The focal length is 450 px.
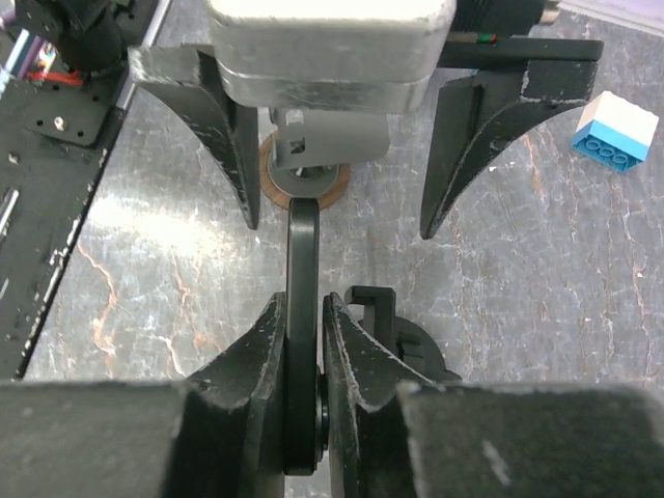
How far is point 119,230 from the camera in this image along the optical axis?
41.1 centimetres

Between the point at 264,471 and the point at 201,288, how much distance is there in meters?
0.360

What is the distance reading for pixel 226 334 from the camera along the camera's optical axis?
403mm

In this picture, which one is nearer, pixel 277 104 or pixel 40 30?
pixel 277 104

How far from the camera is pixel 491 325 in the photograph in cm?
43.9

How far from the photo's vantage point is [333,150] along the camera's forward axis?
0.373 meters

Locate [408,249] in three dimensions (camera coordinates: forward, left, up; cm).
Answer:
(44.6, -7.4, -0.1)

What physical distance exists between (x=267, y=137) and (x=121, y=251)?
17.9 cm

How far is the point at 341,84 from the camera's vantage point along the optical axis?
3.35 inches

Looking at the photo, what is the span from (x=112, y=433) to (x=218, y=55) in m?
0.072

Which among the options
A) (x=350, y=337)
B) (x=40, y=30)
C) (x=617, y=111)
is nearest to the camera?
(x=350, y=337)

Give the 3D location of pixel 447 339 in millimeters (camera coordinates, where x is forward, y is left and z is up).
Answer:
(430, -109, -86)

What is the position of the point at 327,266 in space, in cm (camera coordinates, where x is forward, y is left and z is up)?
(43.1, 0.5, -1.6)

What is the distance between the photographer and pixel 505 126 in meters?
0.162

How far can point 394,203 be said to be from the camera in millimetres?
455

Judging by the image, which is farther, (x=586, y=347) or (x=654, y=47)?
(x=654, y=47)

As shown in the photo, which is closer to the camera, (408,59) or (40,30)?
(408,59)

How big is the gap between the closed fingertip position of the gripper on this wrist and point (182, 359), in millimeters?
285

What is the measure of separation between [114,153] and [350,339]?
40.9cm

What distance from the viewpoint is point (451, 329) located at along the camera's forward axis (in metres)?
0.433

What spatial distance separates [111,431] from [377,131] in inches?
14.41

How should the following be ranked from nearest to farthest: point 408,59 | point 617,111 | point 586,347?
point 408,59 → point 586,347 → point 617,111

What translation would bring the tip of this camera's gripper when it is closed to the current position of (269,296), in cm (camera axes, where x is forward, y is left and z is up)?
(26.7, 5.1, -2.7)

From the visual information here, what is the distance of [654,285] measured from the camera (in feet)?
1.554

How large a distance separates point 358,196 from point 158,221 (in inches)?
7.71

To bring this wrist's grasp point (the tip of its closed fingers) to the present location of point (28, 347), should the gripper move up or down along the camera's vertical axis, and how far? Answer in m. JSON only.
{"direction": "down", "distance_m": 0.068}

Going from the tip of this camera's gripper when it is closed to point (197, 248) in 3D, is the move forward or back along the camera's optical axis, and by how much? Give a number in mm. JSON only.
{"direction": "forward", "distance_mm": 268}
